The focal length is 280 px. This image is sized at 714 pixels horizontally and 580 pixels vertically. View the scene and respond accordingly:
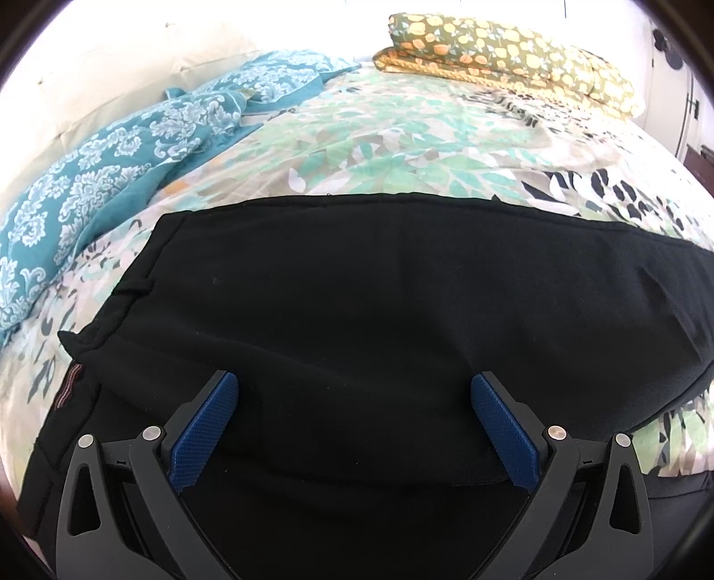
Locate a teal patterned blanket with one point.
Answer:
(111,164)

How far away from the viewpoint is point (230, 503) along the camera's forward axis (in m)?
0.08

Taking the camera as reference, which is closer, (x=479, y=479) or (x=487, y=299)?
(x=479, y=479)

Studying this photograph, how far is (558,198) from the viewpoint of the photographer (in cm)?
21.3

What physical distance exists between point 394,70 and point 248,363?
3.570 ft

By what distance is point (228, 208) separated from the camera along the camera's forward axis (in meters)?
0.22

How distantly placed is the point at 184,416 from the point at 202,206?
0.25m

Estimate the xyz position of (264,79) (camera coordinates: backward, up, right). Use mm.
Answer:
(-527, 562, -232)

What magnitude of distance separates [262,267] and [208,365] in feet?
0.22

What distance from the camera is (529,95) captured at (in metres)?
0.55

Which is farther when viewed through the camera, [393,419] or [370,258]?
[370,258]

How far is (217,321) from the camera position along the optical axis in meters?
0.14

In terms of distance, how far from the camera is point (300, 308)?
0.14 meters

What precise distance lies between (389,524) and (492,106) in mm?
689

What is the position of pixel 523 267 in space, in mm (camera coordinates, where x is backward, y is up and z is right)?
(-147, 17, 106)

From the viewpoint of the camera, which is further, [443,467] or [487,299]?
[487,299]

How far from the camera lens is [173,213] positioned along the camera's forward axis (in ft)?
0.73

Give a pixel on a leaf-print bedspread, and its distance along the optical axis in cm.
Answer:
[401,147], 28.2 cm

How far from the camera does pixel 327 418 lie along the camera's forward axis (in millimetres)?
99
